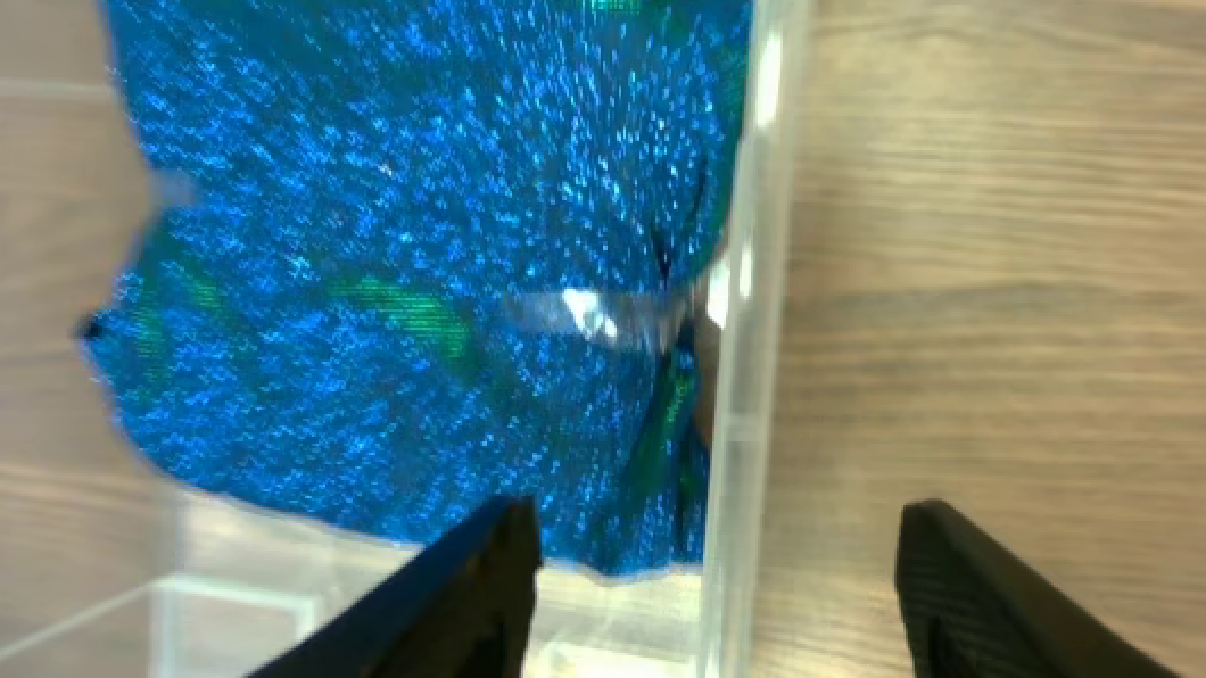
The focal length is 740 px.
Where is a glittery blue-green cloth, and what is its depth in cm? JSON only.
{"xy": [435, 123], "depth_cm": 22.5}
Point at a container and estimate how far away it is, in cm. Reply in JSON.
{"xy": [162, 583], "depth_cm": 32.4}
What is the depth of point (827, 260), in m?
0.268
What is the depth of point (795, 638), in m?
0.284
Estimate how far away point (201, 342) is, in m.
0.252
